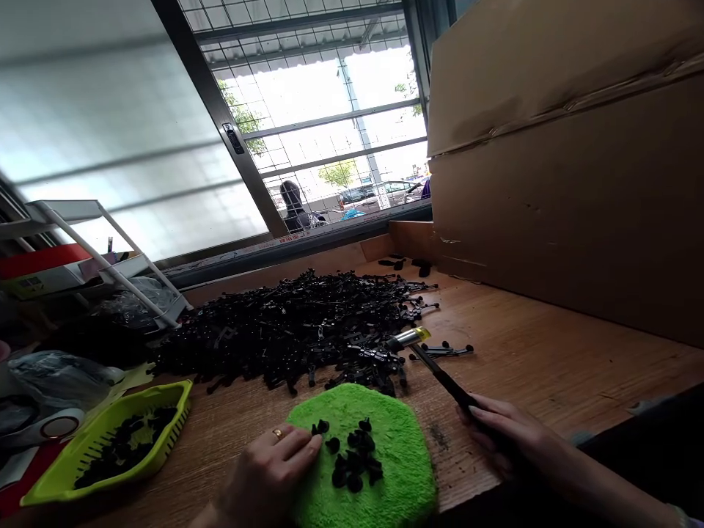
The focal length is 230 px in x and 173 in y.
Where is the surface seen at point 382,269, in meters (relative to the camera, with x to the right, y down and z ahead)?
(0.110, 0.028, 0.902)

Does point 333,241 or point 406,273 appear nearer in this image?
point 406,273

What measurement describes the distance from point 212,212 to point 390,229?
73.6 centimetres

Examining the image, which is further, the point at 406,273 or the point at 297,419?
the point at 406,273

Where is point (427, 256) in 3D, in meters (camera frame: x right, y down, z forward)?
(0.255, -0.033, 0.844)

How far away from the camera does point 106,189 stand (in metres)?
0.672

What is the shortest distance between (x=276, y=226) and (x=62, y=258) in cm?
61.1

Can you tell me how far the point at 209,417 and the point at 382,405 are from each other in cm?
31.4

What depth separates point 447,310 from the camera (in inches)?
21.99

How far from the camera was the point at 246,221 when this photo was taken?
859 millimetres

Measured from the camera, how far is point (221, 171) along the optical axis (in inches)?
30.82

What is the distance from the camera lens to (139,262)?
0.655 m

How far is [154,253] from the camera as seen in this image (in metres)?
0.830

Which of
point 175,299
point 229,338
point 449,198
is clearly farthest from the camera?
point 175,299

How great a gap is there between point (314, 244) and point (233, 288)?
40.8 centimetres

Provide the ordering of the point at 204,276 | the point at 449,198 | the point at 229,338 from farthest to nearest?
the point at 204,276, the point at 449,198, the point at 229,338

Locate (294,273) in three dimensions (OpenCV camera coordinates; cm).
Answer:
(-23.5, 5.2, 91.3)

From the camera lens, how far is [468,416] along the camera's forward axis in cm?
28.3

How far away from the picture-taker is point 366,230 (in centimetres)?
98.7

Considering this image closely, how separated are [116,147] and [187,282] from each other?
645 millimetres

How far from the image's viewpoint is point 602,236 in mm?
455

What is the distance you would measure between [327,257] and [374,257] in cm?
22.1

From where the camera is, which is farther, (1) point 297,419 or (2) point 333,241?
(2) point 333,241
